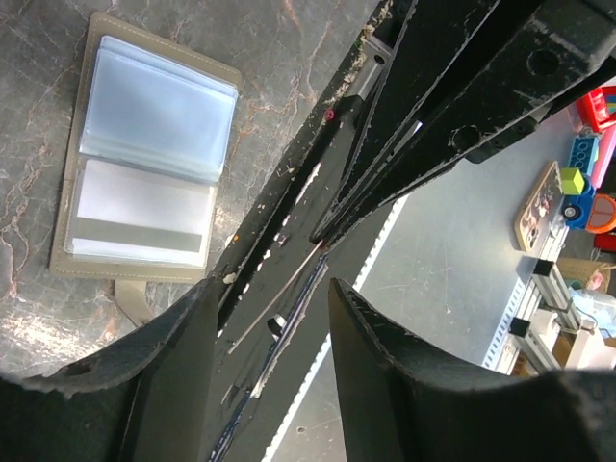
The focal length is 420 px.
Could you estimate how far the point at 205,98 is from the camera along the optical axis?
281mm

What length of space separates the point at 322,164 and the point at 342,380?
0.909 ft

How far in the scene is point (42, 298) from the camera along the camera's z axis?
9.47 inches

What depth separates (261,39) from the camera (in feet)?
1.033

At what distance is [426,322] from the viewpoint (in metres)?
0.530

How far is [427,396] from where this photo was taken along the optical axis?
0.053 m

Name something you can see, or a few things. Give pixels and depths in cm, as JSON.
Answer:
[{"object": "card holder", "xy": [142, 155], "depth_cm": 25.9}, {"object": "white card", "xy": [141, 214], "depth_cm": 26.5}]

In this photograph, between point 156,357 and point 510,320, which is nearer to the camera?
point 156,357

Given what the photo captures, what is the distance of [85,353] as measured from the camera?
0.858 ft

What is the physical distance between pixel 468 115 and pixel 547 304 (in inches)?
30.90

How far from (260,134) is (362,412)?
0.268 meters

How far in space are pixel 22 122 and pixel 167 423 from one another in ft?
0.719

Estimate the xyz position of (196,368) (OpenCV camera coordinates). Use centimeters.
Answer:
(-2.8, 3.4, 10.2)

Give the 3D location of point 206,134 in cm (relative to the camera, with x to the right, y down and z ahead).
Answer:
(-7.1, -6.7, 28.4)

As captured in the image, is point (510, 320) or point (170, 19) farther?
point (510, 320)

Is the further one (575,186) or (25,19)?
(575,186)

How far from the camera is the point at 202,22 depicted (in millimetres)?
282

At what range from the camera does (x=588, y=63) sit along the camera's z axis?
0.108 metres
